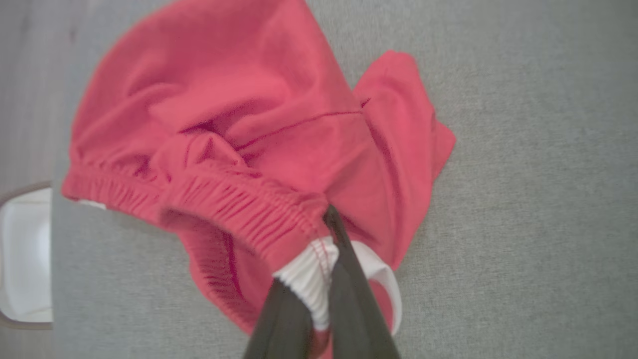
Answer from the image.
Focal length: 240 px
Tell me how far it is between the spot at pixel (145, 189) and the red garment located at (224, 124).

0.057m.

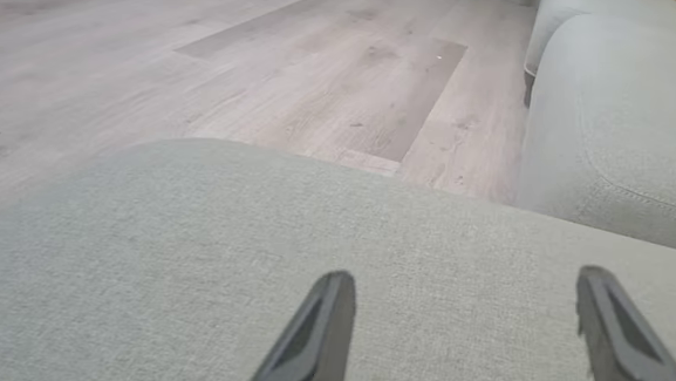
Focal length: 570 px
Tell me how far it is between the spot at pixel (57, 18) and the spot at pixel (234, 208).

1.693m.

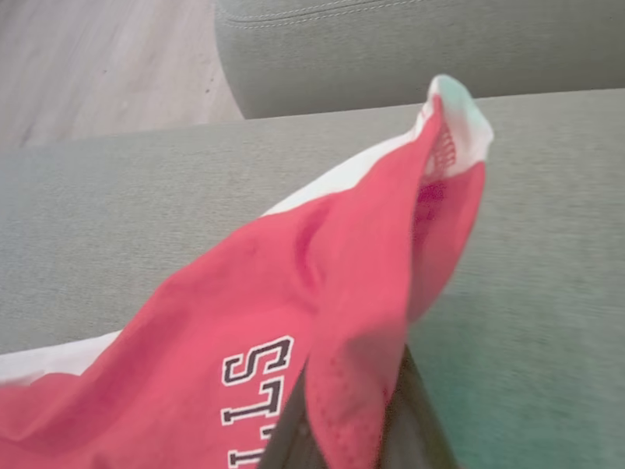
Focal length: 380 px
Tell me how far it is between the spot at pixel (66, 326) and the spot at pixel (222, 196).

0.128m.

